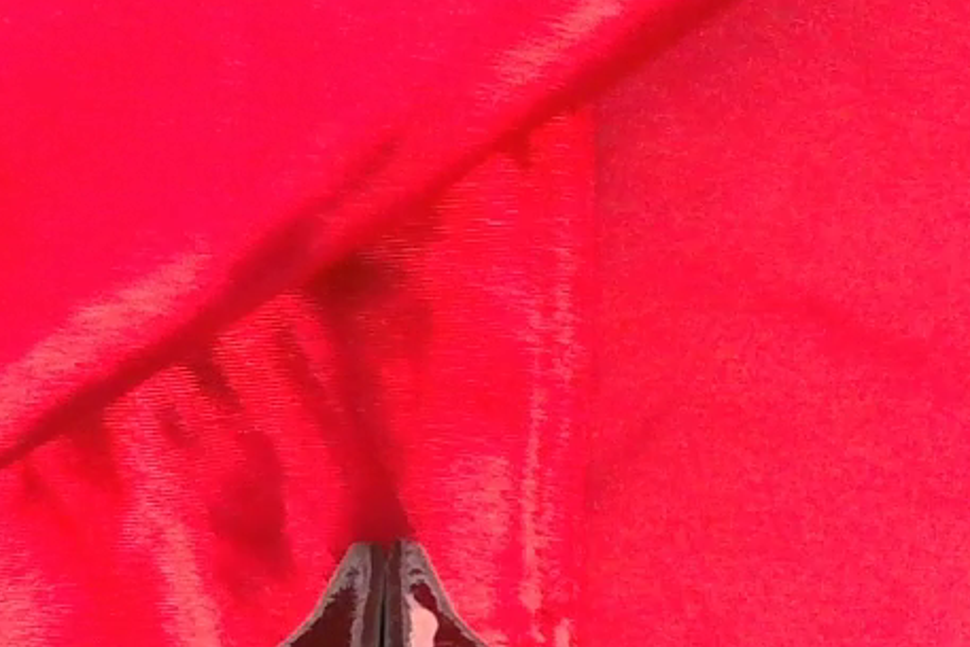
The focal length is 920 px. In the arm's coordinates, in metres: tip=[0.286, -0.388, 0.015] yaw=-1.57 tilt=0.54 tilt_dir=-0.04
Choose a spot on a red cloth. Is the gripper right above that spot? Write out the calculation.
Red cloth: pixel (73, 276)
Where the gripper would land: (384, 552)
Offset right in the picture ≈ -0.044 m
Offset up in the picture ≈ 0.047 m
Picture right, in the arm's axes = (cos(yaw), sin(yaw)) = (cos(-1.57), sin(-1.57)) = (0.001, -1.000)
Picture up, in the arm's axes = (-sin(yaw), cos(yaw)) = (1.000, 0.001)
Move = offset right × picture right + offset up × picture up = -0.044 × (0.001, -1.000) + 0.047 × (1.000, 0.001) = (0.047, 0.044) m
Target = tip + move = (0.286, -0.388) + (0.047, 0.044) = (0.333, -0.344) m
Length of the move = √(0.047² + 0.044²) = 0.064 m
Lined up (within 0.02 m)? 0.064 ≥ 0.02, so no
